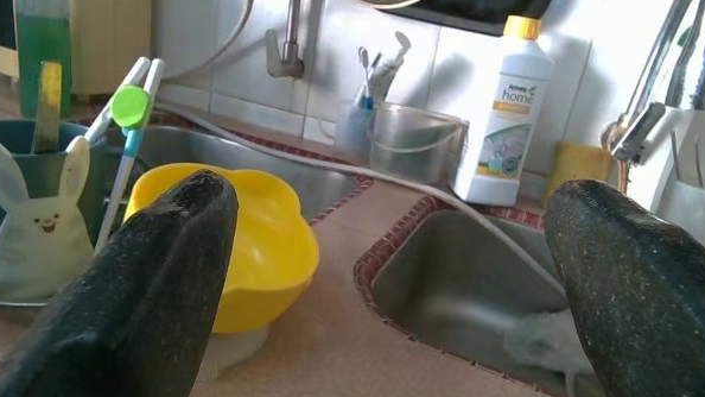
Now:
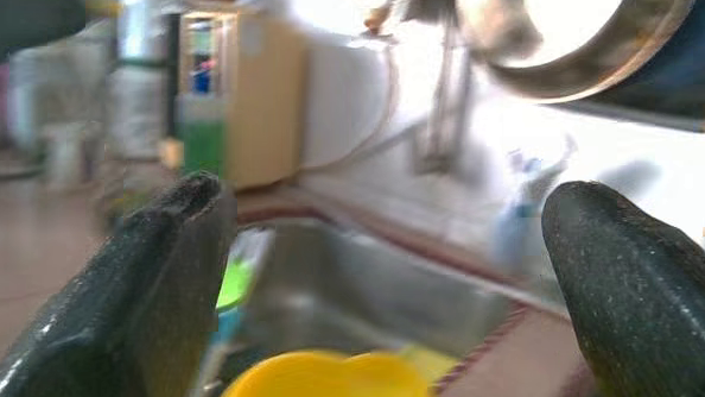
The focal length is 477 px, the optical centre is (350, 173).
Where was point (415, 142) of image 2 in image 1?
[274, 46]
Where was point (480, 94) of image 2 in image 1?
[330, 2]
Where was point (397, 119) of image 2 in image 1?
[254, 25]
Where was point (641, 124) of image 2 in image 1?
[458, 28]
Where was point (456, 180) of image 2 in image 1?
[311, 82]
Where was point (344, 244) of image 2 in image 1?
[208, 145]
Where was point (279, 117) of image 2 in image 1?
[130, 21]
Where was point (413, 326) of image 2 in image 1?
hidden
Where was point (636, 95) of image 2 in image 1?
[452, 3]
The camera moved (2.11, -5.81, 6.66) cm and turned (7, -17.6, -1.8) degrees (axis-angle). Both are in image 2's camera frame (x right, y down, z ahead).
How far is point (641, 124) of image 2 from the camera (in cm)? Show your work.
In image 1: (458, 28)
Lens distortion: small
Without the rotation = (458, 28) rotated by (-7, 17.6, 1.8) degrees = (627, 82)
Parallax in y = 82 − 124 = -42 px
Pixels from centre = 82 − 173 = -91 px
Depth = (focal length × move down − pixels from centre × move ahead) / parallax = (477 × (-5.81) − (-91) × 6.66) / (-42) = (-2771.37 − (-606.06)) / (-42) = -2165.31 / (-42) = 51.6 cm
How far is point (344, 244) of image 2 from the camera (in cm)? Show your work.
In image 1: (208, 145)
Lens distortion: small
Without the rotation = (208, 145) rotated by (-7, 17.6, 1.8) degrees = (359, 202)
Parallax in y = 202 − 244 = -42 px
Pixels from centre = 202 − 173 = 29 px
Depth = (focal length × move down − pixels from centre × move ahead) / parallax = (477 × (-5.81) − 29 × 6.66) / (-42) = (-2771.37 − 193.14) / (-42) = -2964.51 / (-42) = 70.6 cm
